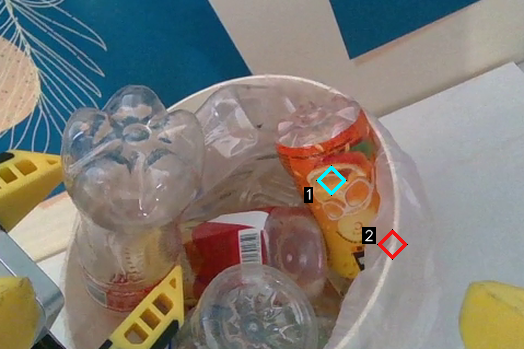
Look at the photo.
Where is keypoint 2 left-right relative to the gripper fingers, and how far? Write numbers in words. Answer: Right eighty millimetres
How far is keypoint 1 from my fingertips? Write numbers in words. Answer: One hundred ninety-four millimetres
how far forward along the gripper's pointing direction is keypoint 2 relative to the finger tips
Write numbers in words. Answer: One hundred seventeen millimetres
